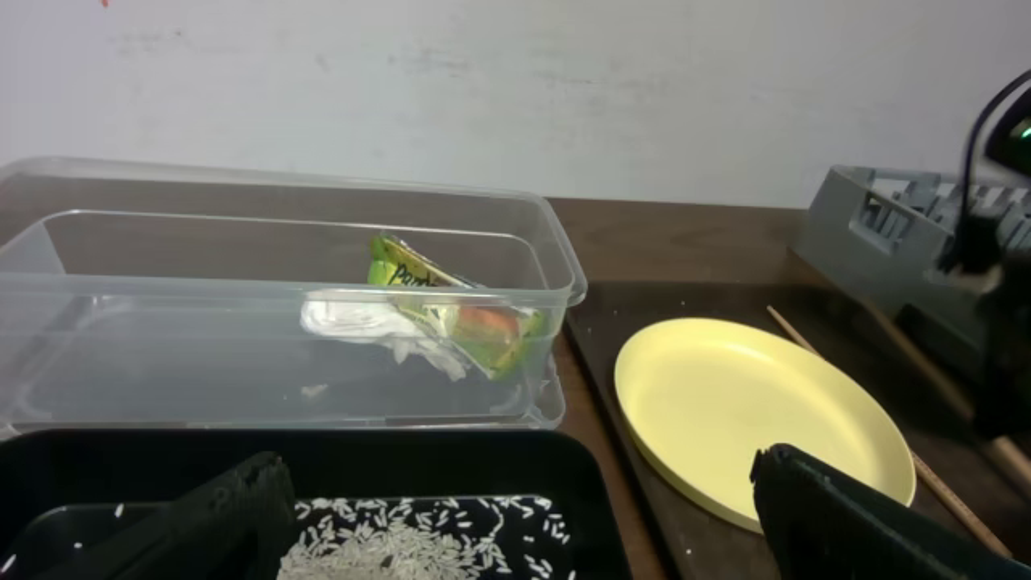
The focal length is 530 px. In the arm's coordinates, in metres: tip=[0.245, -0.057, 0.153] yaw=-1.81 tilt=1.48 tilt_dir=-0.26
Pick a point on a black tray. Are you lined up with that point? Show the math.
Black tray: at (73, 472)
Where the gripper would land if lowered straight down: below the image
Offset right in the image ≈ -0.178 m
Offset up in the image ≈ 0.091 m
Image right, in the arm's axes = (cos(yaw), sin(yaw)) = (cos(-1.81), sin(-1.81)) = (-0.237, -0.972)
Image up, in the arm's axes = (-sin(yaw), cos(yaw)) = (0.972, -0.237)
Move = offset right * image right + offset up * image up = -0.178 * (-0.237, -0.972) + 0.091 * (0.972, -0.237) = (0.131, 0.151) m
Goal = tip + move = (0.245, -0.057) + (0.131, 0.151) = (0.376, 0.094) m
Distance to move = sqrt(0.131^2 + 0.151^2) = 0.200 m
Lined up (within 0.02 m)? 0.200 >= 0.02, so no
